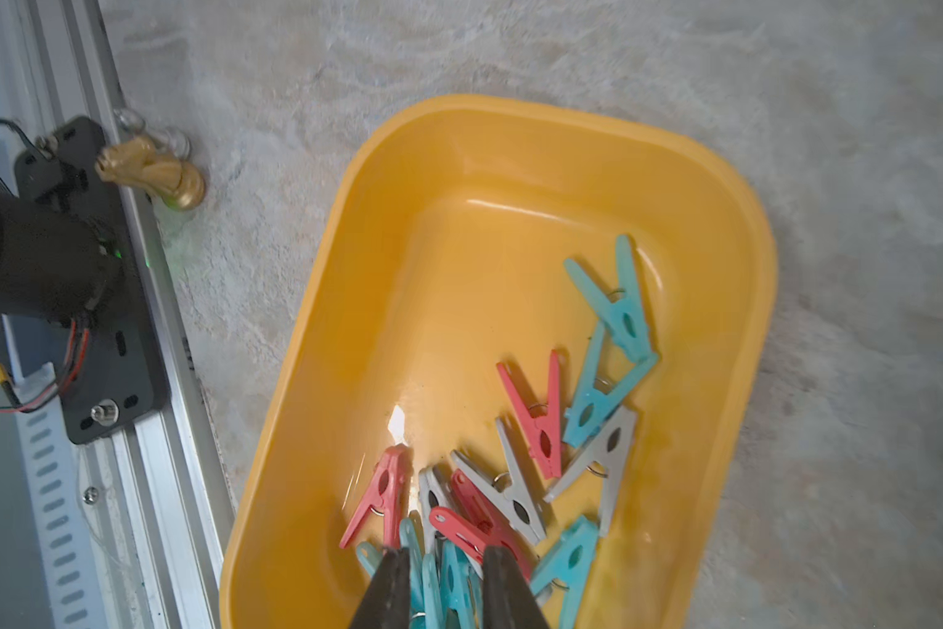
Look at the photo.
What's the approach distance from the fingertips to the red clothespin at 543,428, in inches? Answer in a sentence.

The remaining forward travel before the fingers are even with the red clothespin at 543,428 is 3.8 inches.

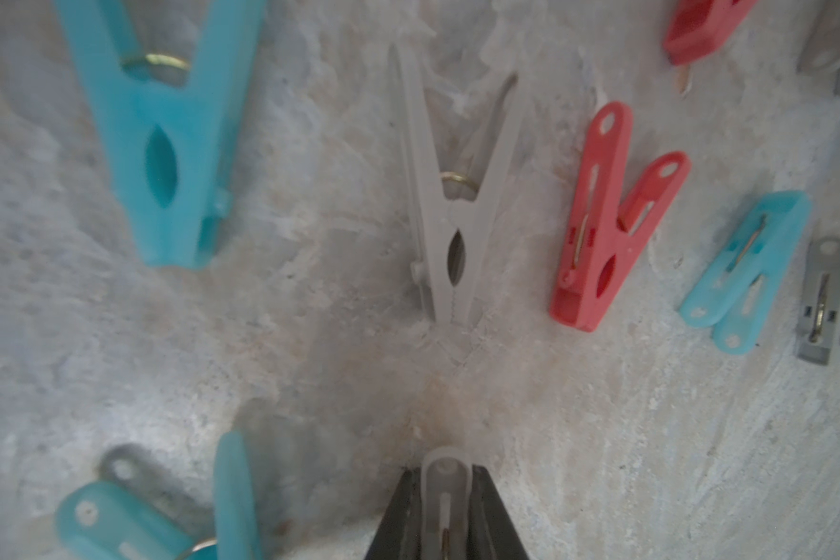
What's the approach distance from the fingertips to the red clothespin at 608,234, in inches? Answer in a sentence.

The remaining forward travel before the fingers are even with the red clothespin at 608,234 is 0.8 inches.

